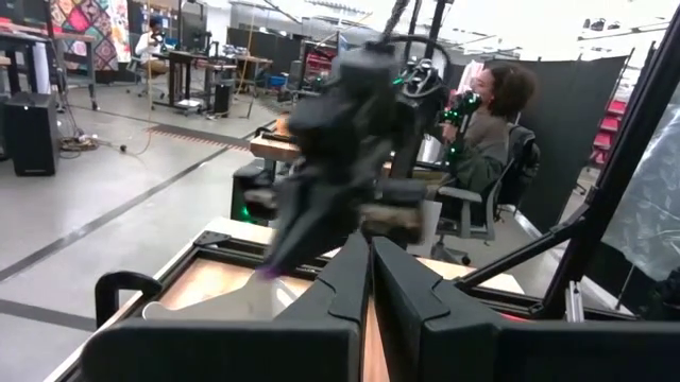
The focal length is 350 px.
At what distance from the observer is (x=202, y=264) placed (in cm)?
67.4

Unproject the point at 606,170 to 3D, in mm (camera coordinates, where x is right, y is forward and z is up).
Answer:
(456, 589, 40)

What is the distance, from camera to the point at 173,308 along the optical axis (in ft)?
1.81

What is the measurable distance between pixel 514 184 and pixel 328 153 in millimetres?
2150

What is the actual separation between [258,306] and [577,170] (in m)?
3.49

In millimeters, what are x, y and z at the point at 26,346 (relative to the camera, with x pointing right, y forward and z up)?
(-1269, 1370, -614)

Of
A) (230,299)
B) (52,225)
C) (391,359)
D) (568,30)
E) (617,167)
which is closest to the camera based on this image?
(391,359)

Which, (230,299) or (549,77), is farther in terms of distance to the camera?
(549,77)

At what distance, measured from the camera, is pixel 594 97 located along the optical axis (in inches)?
120.90

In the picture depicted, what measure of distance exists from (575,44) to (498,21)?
97.8 cm

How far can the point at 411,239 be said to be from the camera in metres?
0.29

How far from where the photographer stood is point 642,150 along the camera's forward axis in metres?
0.56

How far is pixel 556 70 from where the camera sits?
11.697 ft

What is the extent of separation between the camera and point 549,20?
428.8 cm

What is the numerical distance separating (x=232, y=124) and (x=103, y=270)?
3902mm

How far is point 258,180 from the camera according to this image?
1.124 ft

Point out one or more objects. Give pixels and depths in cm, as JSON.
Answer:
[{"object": "person", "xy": [489, 126], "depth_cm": 185.3}]

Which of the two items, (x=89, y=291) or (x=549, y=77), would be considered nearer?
(x=89, y=291)
